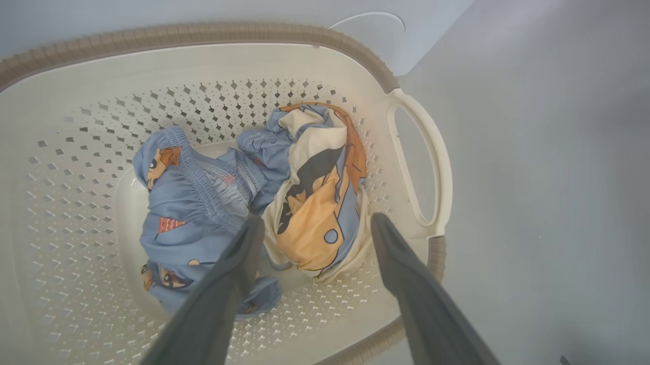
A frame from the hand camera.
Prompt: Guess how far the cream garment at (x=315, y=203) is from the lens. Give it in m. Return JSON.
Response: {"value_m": 0.191}

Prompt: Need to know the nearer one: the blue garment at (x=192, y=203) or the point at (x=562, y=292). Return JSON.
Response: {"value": "blue garment at (x=192, y=203)"}

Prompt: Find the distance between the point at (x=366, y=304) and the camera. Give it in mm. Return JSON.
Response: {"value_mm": 192}

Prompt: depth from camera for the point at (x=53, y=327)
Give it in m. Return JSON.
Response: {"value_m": 0.149}

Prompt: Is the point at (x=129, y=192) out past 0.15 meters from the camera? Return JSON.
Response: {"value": true}

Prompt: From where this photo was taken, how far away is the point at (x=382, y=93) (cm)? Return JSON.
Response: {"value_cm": 18.4}

